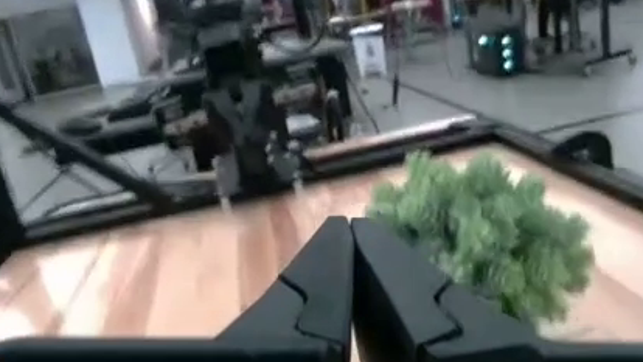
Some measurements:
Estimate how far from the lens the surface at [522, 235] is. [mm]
Roughly 296 millimeters.
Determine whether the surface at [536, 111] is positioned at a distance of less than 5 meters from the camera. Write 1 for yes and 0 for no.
1
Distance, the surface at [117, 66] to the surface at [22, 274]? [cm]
About 473.2 centimeters apart.
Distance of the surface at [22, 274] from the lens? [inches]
The depth is 24.9 inches.
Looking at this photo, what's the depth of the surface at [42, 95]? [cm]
Roughly 475.6 centimeters.
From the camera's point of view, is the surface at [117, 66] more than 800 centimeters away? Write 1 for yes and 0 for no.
0
